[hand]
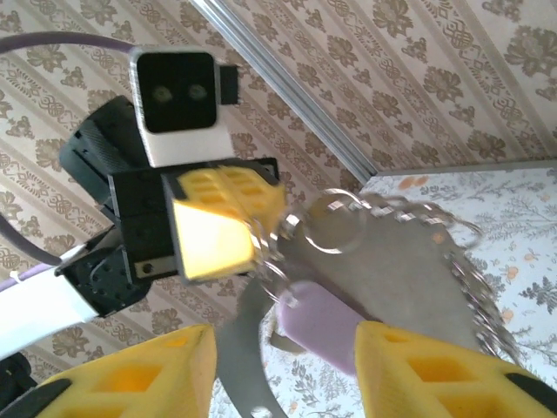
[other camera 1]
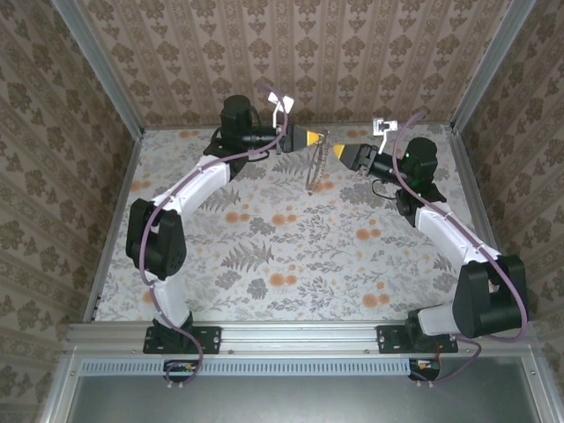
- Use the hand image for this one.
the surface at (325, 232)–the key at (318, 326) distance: 3.5 cm.
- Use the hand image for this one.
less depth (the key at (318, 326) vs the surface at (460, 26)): The key at (318, 326).
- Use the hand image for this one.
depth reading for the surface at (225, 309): 82.1 cm.
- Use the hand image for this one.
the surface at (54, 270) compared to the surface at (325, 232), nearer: The surface at (325, 232).
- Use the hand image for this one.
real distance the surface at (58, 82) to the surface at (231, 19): 38.4 cm.
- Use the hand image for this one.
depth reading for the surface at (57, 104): 67.7 cm.
